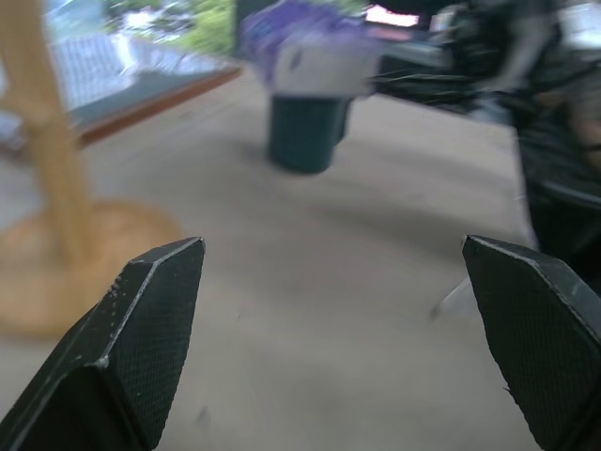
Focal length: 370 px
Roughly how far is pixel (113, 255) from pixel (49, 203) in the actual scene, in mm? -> 47 mm
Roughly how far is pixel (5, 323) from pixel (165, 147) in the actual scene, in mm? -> 234 mm
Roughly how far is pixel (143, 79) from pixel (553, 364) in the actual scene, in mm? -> 539 mm
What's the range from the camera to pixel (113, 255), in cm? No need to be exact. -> 23 cm
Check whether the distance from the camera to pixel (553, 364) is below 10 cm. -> yes
